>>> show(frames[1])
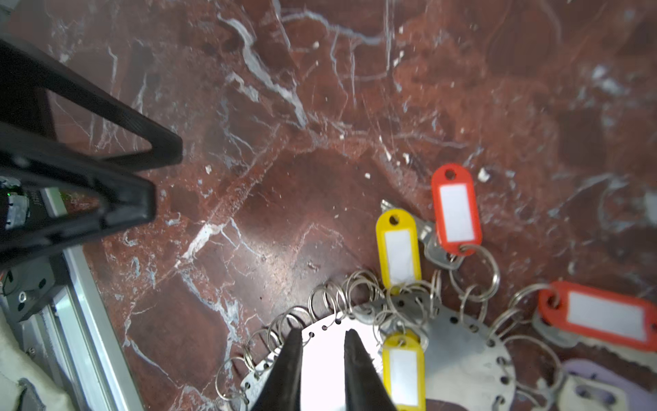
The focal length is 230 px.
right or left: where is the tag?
right
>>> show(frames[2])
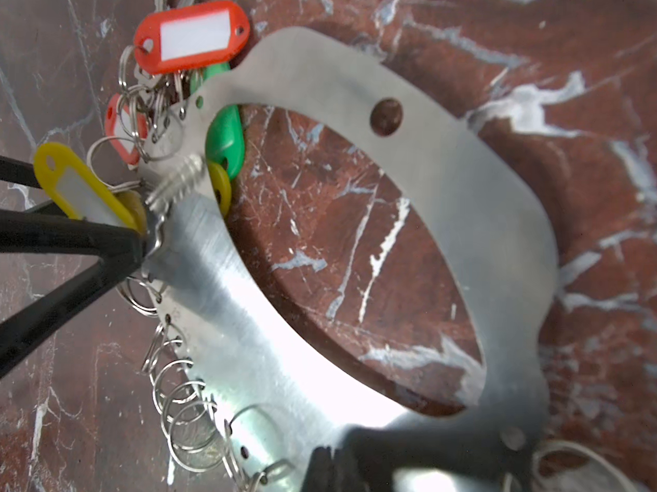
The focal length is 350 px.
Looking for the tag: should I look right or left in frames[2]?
left
